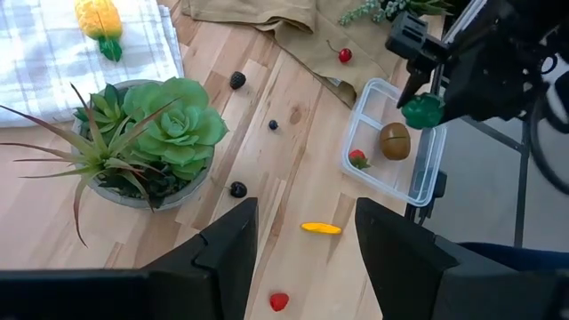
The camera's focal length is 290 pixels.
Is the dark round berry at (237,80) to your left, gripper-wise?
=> Yes.
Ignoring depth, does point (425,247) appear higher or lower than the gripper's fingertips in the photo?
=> Lower.
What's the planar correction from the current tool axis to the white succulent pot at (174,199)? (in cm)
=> 12.1 cm left and 7.5 cm down.
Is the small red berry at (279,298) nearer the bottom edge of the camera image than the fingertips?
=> Yes.
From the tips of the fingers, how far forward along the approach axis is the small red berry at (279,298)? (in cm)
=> 22.1 cm.
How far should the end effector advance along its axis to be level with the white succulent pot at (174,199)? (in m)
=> 0.157 m.
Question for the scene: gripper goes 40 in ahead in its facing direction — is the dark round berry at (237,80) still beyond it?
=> No.
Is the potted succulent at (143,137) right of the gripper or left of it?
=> Left.
